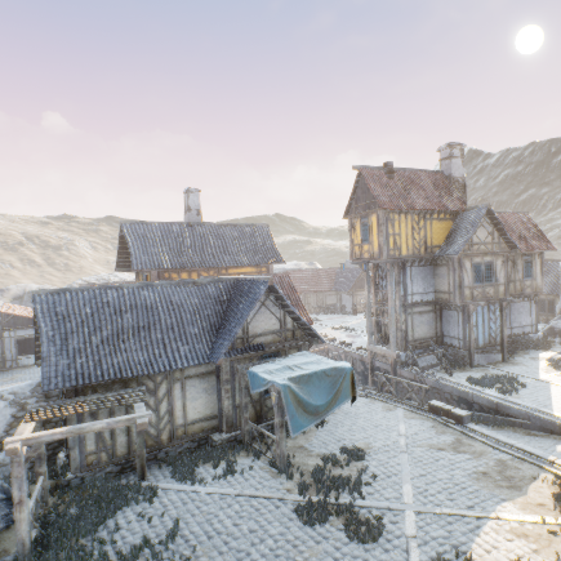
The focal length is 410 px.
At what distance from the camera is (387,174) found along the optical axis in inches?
1022

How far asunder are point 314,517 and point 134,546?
4484 mm

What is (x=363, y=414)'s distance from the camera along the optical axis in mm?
18388

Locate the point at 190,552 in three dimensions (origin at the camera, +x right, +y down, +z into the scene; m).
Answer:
(-2.13, 6.70, 10.57)

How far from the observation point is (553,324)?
30.2m

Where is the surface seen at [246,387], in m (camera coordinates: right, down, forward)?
(-1.17, 4.15, 16.31)

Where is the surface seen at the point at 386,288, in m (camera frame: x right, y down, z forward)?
(7.35, 0.54, 27.40)

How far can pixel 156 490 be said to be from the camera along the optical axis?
13339 millimetres

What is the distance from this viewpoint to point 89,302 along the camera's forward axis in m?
16.2

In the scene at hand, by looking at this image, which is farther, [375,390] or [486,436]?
[375,390]

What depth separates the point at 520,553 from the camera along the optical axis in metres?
9.05

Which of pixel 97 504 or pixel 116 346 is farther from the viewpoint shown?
pixel 116 346

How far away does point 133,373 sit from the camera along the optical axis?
14.9 metres

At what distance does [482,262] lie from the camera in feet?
80.5

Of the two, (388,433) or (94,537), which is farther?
(388,433)

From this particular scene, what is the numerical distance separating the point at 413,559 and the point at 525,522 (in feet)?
10.9

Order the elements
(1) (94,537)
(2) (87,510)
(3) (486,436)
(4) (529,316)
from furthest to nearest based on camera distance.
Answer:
(4) (529,316) → (3) (486,436) → (2) (87,510) → (1) (94,537)

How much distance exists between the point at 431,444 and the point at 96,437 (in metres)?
11.8

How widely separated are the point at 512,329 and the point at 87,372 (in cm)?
2626

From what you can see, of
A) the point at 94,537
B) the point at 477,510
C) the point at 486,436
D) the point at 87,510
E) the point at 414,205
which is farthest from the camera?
the point at 414,205

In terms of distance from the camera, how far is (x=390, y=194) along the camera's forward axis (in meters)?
24.9

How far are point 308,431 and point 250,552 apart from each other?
7.13m

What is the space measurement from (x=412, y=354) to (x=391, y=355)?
2.09m
